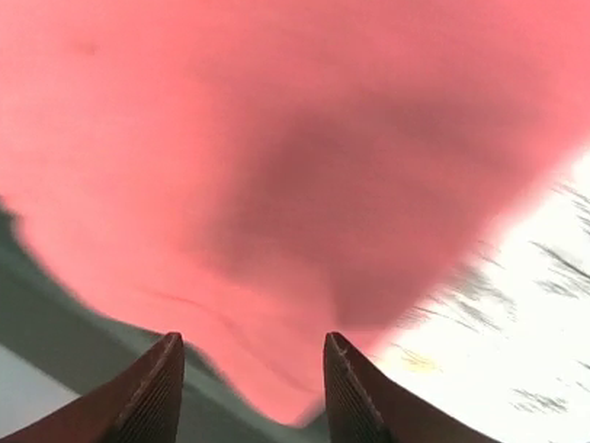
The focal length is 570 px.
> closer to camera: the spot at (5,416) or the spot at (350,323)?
spot at (350,323)
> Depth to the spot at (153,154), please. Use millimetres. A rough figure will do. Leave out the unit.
164
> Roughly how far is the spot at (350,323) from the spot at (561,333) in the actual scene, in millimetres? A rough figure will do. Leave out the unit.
57
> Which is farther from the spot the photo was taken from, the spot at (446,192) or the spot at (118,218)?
spot at (118,218)
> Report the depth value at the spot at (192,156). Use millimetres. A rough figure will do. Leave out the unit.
160
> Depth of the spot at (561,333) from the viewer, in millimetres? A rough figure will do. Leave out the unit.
157
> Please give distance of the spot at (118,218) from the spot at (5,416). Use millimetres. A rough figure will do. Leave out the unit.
209
